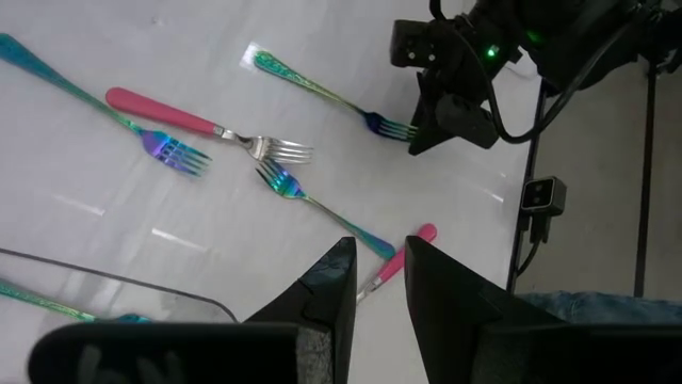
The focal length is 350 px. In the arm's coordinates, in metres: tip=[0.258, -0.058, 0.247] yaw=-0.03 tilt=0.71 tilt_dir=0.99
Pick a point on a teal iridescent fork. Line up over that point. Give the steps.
Teal iridescent fork: pixel (280, 180)
Where the gripper would land: (249, 272)
Error right in the image ≈ 0.024 m
Error up in the image ≈ 0.091 m
Image right, in the arm's axes = (cos(yaw), sin(yaw)) = (cos(-0.03), sin(-0.03)) = (1.000, -0.030)
Image up, in the arm's axes = (-sin(yaw), cos(yaw)) = (0.030, 1.000)
Move = error right × image right + error up × image up = 0.024 × (1.000, -0.030) + 0.091 × (0.030, 1.000) = (0.027, 0.090) m
Goal = tip + move = (0.258, -0.058) + (0.027, 0.090) = (0.285, 0.032) m
Length of the move = √(0.027² + 0.090²) = 0.094 m
Lined up before the move (within 0.02 m)? 0.094 ≥ 0.02, so no
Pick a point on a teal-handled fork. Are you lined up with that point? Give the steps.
Teal-handled fork: pixel (17, 293)
Where the gripper would land: (249, 272)
Error right in the image ≈ -0.172 m
Error up in the image ≈ -0.018 m
Image right, in the arm's axes = (cos(yaw), sin(yaw)) = (cos(-0.03), sin(-0.03)) = (1.000, -0.030)
Image up, in the arm's axes = (-sin(yaw), cos(yaw)) = (0.030, 1.000)
Move = error right × image right + error up × image up = -0.172 × (1.000, -0.030) + (-0.018) × (0.030, 1.000) = (-0.173, -0.013) m
Goal = tip + move = (0.258, -0.058) + (-0.173, -0.013) = (0.085, -0.071) m
Length of the move = √((-0.173)² + (-0.013)²) = 0.173 m
Lined up (within 0.02 m)? 0.173 ≥ 0.02, so no
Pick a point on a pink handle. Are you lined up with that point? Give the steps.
Pink handle: pixel (129, 101)
Where the gripper would land: (249, 272)
Error right in the image ≈ -0.118 m
Error up in the image ≈ 0.150 m
Image right, in the arm's axes = (cos(yaw), sin(yaw)) = (cos(-0.03), sin(-0.03)) = (1.000, -0.030)
Image up, in the arm's axes = (-sin(yaw), cos(yaw)) = (0.030, 1.000)
Move = error right × image right + error up × image up = -0.118 × (1.000, -0.030) + 0.150 × (0.030, 1.000) = (-0.113, 0.154) m
Goal = tip + move = (0.258, -0.058) + (-0.113, 0.154) = (0.145, 0.096) m
Length of the move = √((-0.113)² + 0.154²) = 0.191 m
Lined up (within 0.02 m)? 0.191 ≥ 0.02, so no
